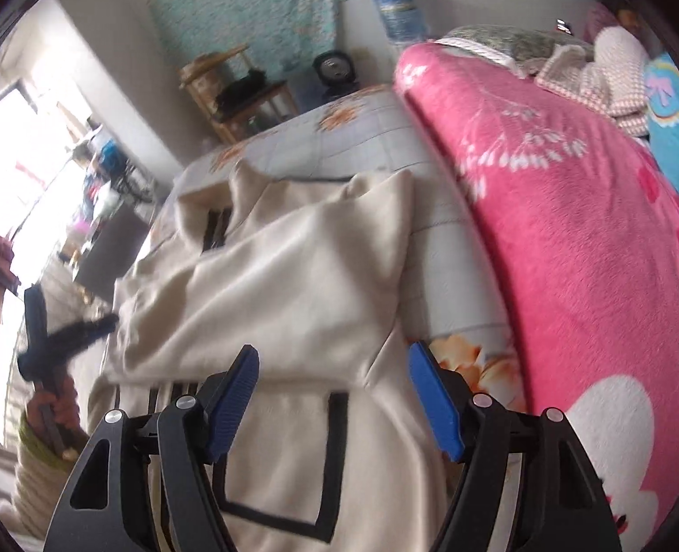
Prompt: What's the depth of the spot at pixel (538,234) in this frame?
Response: About 17.7 centimetres.

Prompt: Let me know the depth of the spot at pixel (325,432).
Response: It's about 18.1 centimetres away.

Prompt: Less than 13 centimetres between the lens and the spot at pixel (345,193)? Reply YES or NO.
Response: NO

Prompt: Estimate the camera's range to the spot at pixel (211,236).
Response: About 35.9 centimetres from the camera.

